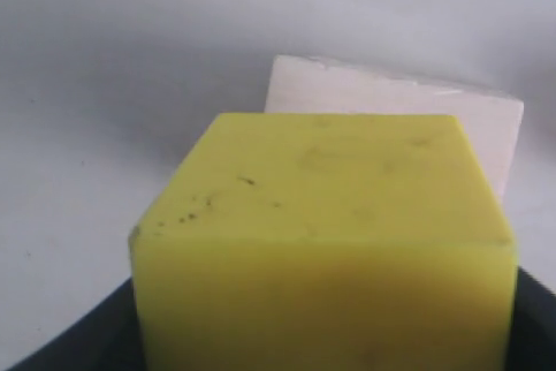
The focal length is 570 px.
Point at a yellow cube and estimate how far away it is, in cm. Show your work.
Location: (325, 258)
Endpoints: (134, 275), (515, 275)
Span in the image = 515 − 134 = 381 px
Actual span ≈ 5.5 cm
Depth = focal length × actual span ÷ span in the image = 570 × 5.5 ÷ 381 = 8.2 cm
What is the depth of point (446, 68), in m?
0.26
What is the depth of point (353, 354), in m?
0.08
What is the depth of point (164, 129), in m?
0.29
